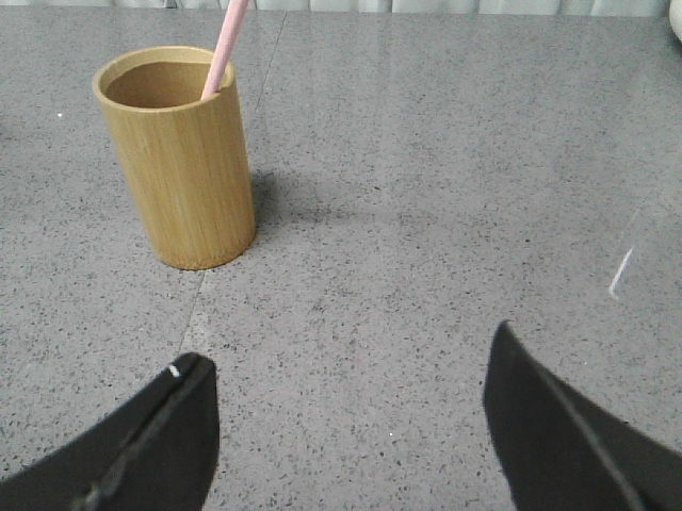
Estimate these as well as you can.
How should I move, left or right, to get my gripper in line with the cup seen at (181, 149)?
Left.
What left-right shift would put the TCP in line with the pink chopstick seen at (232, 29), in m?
Left 0.058 m.
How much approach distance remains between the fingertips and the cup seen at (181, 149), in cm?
20.7 cm.
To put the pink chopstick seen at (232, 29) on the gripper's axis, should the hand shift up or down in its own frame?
Up.
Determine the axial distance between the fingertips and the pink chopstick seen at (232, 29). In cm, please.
19.4 cm.
